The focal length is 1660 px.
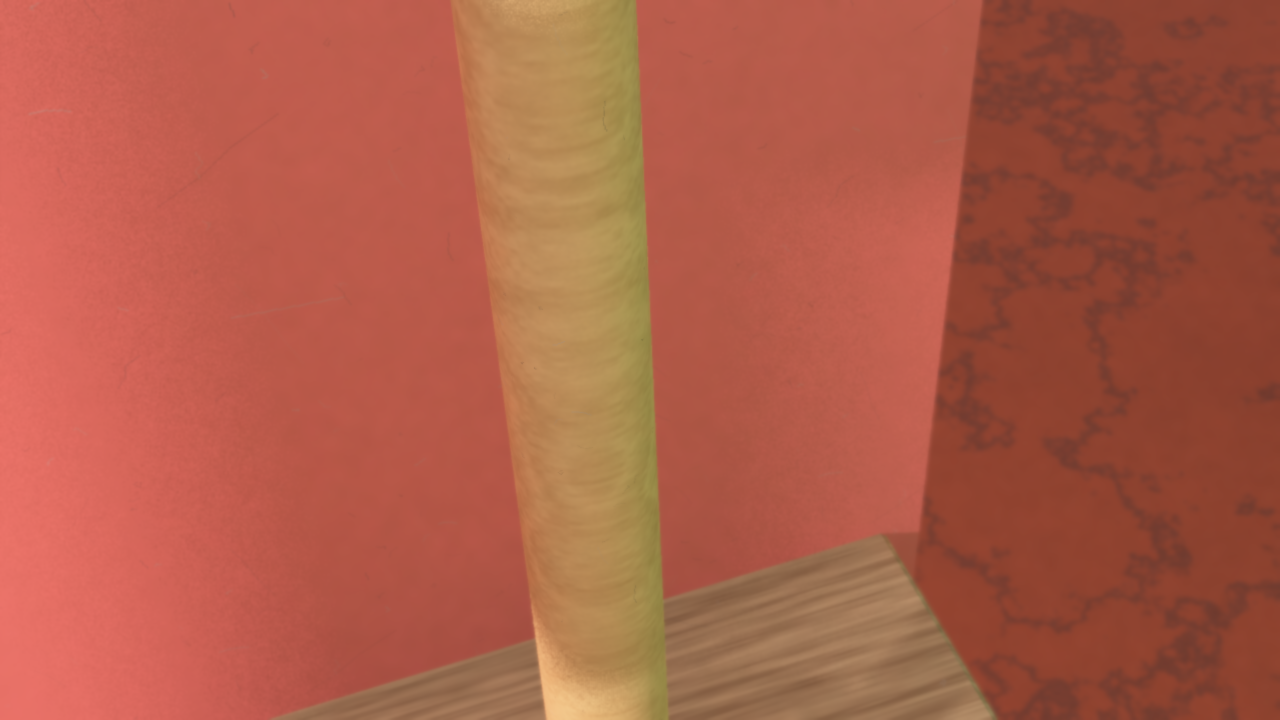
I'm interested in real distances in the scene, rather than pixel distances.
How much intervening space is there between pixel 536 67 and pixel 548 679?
11.5 cm

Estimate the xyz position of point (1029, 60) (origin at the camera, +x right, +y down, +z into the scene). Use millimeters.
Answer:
(495, -381, 2111)

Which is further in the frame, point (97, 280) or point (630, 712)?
point (97, 280)

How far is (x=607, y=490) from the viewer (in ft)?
0.726

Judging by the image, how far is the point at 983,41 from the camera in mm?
2147

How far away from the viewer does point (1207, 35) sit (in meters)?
2.137

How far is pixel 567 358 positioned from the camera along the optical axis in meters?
0.204

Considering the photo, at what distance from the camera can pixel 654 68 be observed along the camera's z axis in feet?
1.068

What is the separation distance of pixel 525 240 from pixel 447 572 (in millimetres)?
224

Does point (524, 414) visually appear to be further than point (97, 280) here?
No

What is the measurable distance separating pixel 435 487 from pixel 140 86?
0.126 meters

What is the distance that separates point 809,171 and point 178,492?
0.152m

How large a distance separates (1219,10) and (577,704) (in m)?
2.134

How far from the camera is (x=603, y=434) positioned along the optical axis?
21.4 centimetres

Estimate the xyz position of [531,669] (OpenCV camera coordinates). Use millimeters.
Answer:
(-28, 79, 424)

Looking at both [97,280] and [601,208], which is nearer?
[601,208]

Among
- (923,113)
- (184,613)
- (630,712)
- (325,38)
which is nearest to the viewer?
(630,712)

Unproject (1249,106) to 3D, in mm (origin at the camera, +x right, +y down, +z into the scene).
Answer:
(742, -309, 2022)

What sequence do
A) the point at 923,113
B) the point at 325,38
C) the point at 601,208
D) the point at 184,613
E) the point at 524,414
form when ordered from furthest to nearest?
the point at 184,613 > the point at 923,113 > the point at 325,38 > the point at 524,414 > the point at 601,208

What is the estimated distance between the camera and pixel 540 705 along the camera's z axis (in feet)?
1.365

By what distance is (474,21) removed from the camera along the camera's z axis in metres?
0.174

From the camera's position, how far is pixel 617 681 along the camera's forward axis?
0.250 meters

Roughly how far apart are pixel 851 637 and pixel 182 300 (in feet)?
0.643
